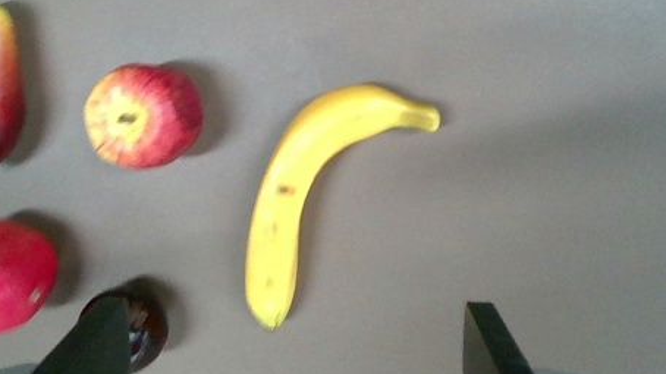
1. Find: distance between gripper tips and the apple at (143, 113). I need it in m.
0.224
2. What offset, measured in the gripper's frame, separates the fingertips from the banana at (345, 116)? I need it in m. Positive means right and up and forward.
0.019, 0.044, 0.207
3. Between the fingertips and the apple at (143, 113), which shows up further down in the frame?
the fingertips
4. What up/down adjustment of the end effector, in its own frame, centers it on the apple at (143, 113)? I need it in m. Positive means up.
0.047
